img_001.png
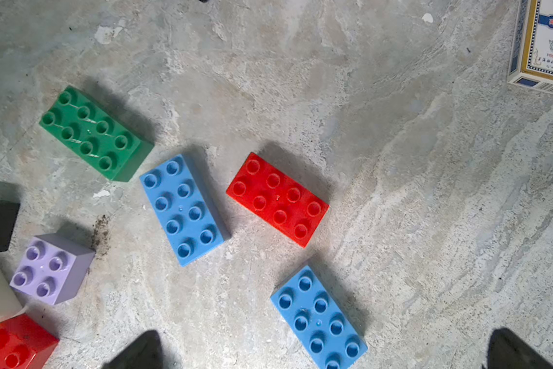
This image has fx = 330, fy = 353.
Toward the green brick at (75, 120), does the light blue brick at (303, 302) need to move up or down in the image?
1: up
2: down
1
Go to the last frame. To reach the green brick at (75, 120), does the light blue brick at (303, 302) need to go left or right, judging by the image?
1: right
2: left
2
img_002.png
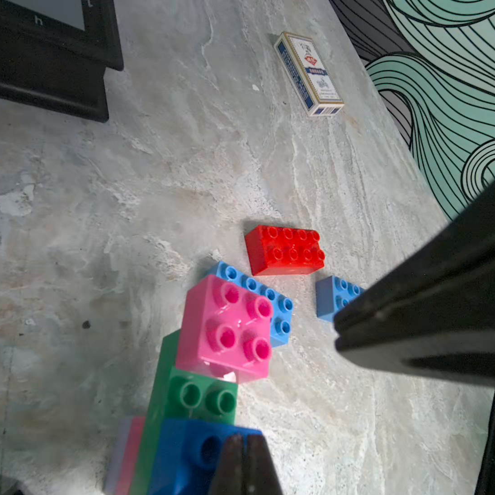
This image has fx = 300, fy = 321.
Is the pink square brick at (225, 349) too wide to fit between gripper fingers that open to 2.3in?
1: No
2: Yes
1
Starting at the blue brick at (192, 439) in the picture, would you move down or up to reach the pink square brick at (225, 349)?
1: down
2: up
2
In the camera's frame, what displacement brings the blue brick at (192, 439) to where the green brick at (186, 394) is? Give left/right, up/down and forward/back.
0.2in to the left, 0.3in up, 0.5in forward
